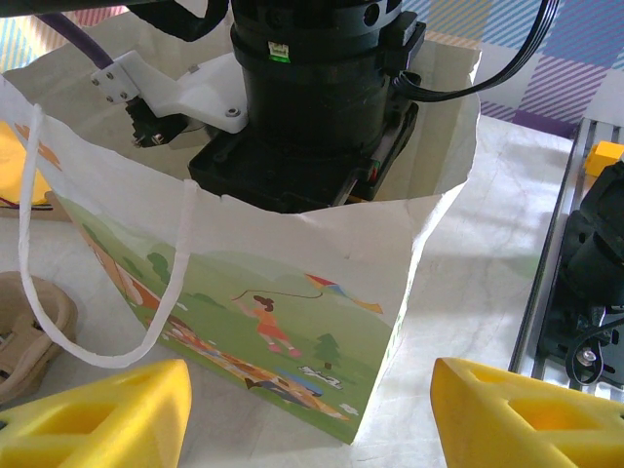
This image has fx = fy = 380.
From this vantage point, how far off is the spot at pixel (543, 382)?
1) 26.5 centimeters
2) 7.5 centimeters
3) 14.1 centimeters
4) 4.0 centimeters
2) 7.5 centimeters
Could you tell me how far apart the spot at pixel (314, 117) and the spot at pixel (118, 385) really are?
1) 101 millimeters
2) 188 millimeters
1) 101 millimeters
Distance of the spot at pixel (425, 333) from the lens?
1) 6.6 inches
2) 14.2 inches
2) 14.2 inches
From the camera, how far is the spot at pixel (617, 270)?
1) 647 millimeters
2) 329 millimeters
2) 329 millimeters
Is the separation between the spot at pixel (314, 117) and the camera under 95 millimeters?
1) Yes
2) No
2) No
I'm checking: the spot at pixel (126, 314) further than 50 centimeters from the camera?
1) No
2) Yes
1) No
